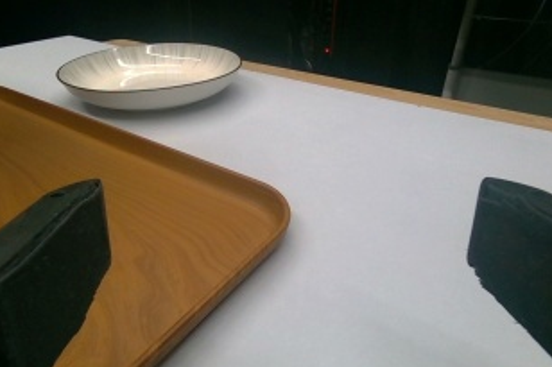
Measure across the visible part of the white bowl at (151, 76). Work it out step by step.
True size ~ 16.5 cm
Edge pixels: (65, 84), (235, 70)
Apparent size = sqrt((235 - 65)**2 + (84 - 70)**2) = 171 px
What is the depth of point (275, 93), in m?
0.404
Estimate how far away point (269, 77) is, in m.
0.453
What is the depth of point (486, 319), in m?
0.160
